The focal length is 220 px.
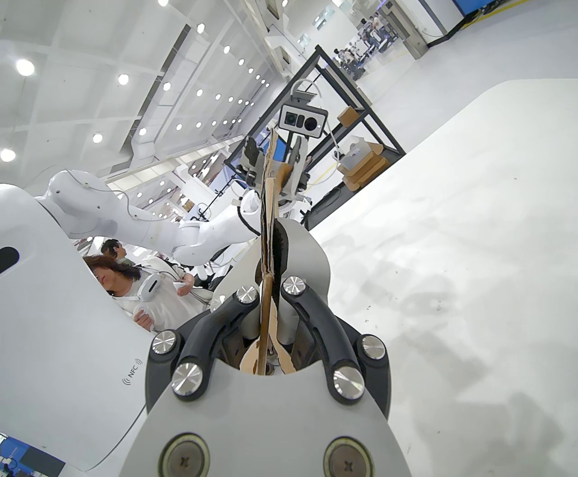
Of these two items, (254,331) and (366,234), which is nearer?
(254,331)

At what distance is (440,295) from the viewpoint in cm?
24.2

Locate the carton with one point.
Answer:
(268, 189)

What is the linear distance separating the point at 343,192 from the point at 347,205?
34.15 inches

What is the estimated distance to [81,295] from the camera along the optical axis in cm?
30.6

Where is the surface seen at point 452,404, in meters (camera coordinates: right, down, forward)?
(0.149, 0.149, 0.170)

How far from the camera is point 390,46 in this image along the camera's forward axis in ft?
12.151

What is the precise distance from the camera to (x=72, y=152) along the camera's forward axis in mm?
3162

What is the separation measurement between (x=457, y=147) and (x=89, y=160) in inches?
190.16

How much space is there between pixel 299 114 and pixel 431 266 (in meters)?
0.270

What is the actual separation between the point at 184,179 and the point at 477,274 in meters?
5.402

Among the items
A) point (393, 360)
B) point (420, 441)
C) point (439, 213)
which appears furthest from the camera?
point (439, 213)

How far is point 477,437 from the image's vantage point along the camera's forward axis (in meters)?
0.142

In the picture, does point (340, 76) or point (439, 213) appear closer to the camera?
point (439, 213)

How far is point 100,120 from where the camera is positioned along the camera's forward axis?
321.4cm

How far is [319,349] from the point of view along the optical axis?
6.8 centimetres

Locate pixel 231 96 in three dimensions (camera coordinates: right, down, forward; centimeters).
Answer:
(-122.9, -340.8, 541.8)

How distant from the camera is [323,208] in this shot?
1.479 meters
